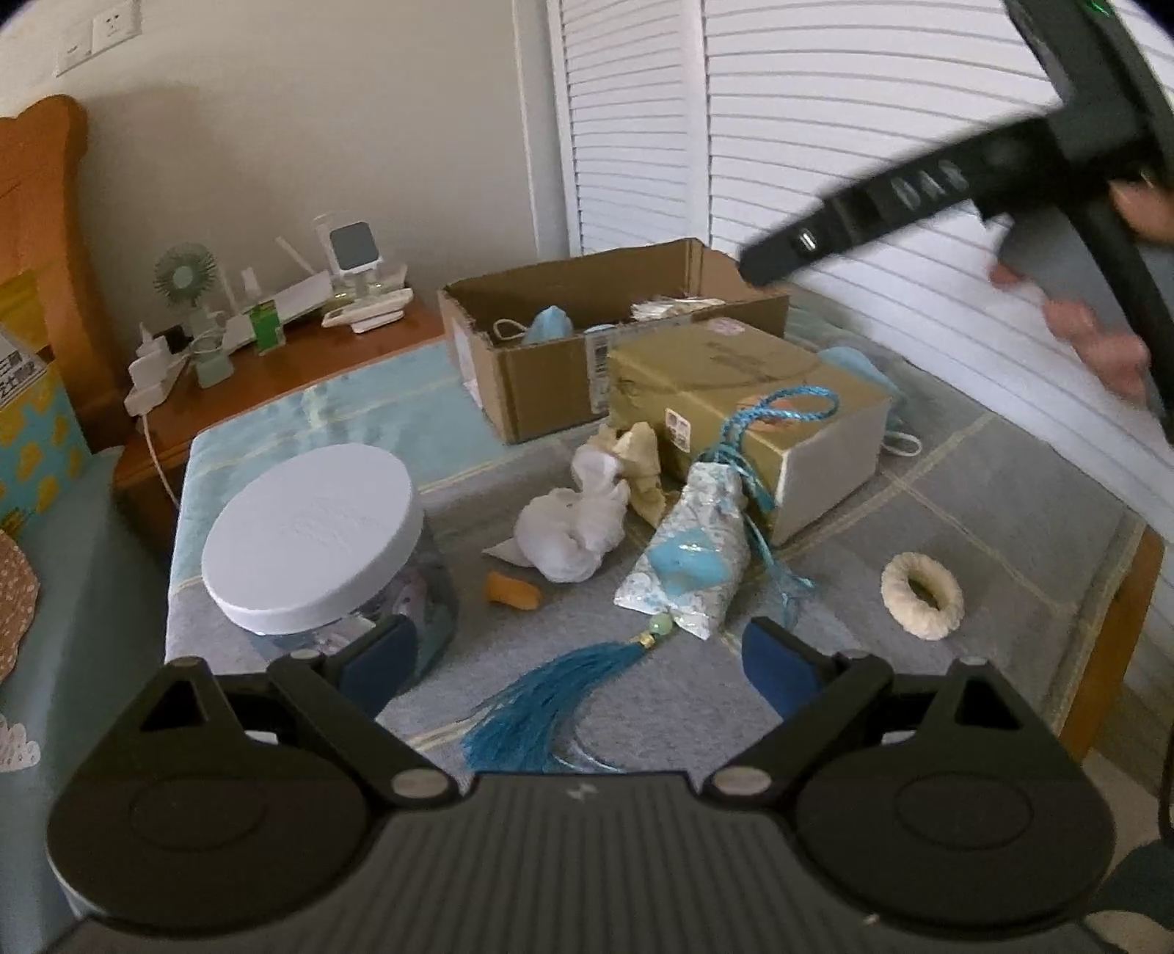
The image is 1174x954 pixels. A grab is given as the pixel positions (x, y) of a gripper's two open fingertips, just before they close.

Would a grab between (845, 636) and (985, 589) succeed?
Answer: Yes

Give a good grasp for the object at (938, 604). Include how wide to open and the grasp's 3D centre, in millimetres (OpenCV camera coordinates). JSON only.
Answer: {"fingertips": [[861, 571], [974, 638]], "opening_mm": 66, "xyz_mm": [155, 50, 214]}

